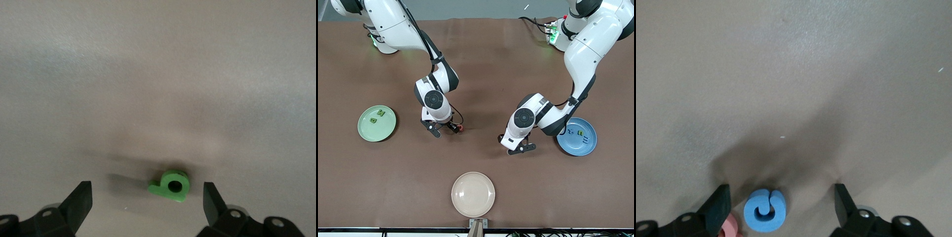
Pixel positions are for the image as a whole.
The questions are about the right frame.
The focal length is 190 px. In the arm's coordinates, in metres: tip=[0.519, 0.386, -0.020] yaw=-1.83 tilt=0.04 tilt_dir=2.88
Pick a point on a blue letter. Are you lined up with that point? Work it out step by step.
Blue letter: pixel (765, 210)
Going straight down, the gripper lands at: (782, 188)
Gap right in the image ≈ -0.012 m
Gap up in the image ≈ -0.005 m
Image right, in the arm's axes = (cos(yaw), sin(yaw)) = (cos(-1.83), sin(-1.83)) = (-0.256, -0.967)
Image up, in the arm's axes = (-sin(yaw), cos(yaw)) = (0.967, -0.256)
Move = gap right × image right + gap up × image up = -0.012 × (-0.256, -0.967) + (-0.005) × (0.967, -0.256) = (-0.002, 0.013) m
Goal = tip + move = (0.519, 0.386) + (-0.002, 0.013) = (0.517, 0.399) m
Distance to move = √((-0.002)² + 0.013²) = 0.013 m
Lined up (within 0.02 m)? 0.013 < 0.02, so yes
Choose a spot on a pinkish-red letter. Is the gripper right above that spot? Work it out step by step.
Pinkish-red letter: pixel (729, 228)
Going straight down, the gripper lands at: (782, 188)
Gap right in the image ≈ -0.040 m
Gap up in the image ≈ -0.021 m
Image right, in the arm's axes = (cos(yaw), sin(yaw)) = (cos(-1.83), sin(-1.83)) = (-0.256, -0.967)
Image up, in the arm's axes = (-sin(yaw), cos(yaw)) = (0.967, -0.256)
Move = gap right × image right + gap up × image up = -0.040 × (-0.256, -0.967) + (-0.021) × (0.967, -0.256) = (-0.010, 0.044) m
Goal = tip + move = (0.519, 0.386) + (-0.010, 0.044) = (0.509, 0.430) m
Distance to move = √((-0.010)² + 0.044²) = 0.045 m
Lined up (within 0.02 m)? 0.045 ≥ 0.02, so no
